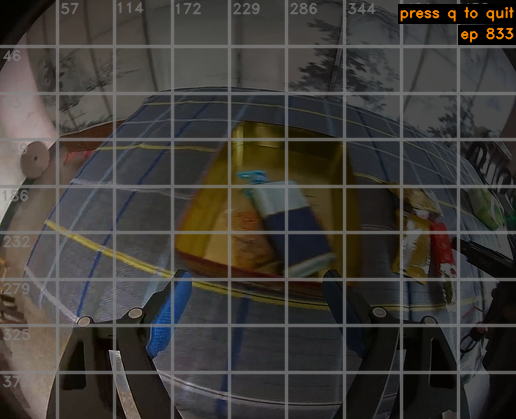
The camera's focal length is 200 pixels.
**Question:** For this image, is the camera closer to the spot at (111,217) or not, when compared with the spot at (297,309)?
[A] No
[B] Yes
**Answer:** [A] No

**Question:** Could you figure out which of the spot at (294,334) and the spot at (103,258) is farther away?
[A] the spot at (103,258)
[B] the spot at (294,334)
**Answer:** [A] the spot at (103,258)

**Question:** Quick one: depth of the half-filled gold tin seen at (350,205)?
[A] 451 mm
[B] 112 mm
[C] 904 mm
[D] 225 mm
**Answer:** [D] 225 mm

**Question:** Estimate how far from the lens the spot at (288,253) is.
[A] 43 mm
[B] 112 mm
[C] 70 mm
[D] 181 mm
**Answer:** [D] 181 mm

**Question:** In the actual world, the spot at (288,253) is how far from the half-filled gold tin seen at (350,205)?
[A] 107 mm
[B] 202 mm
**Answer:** [A] 107 mm

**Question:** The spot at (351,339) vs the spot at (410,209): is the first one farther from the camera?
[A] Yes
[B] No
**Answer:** [B] No

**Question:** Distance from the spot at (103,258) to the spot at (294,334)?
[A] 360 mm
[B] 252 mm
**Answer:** [B] 252 mm

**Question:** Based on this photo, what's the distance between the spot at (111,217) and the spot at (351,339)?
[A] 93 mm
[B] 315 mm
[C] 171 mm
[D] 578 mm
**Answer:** [B] 315 mm

